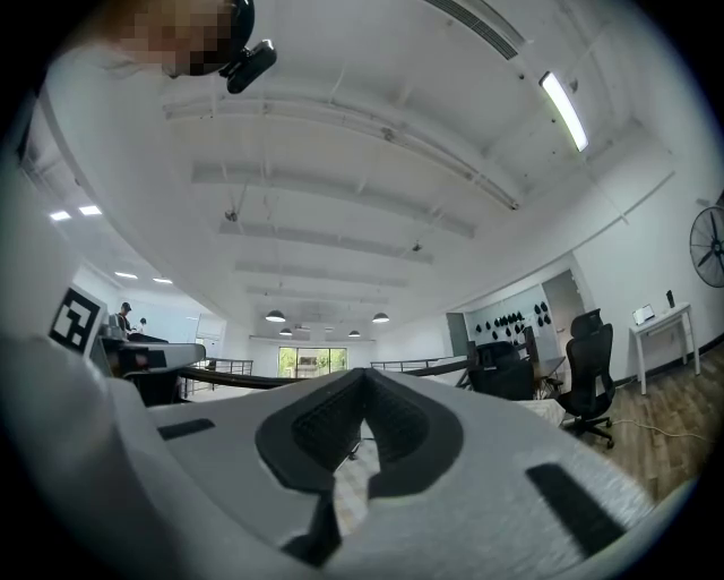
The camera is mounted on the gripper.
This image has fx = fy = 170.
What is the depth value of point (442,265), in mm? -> 4473 mm.
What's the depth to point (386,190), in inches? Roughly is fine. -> 104 in.
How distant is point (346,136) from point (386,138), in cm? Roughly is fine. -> 53 cm.
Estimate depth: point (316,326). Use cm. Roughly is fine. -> 715 cm.
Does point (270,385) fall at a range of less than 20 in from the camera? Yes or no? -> No.
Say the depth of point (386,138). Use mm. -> 1675 mm.
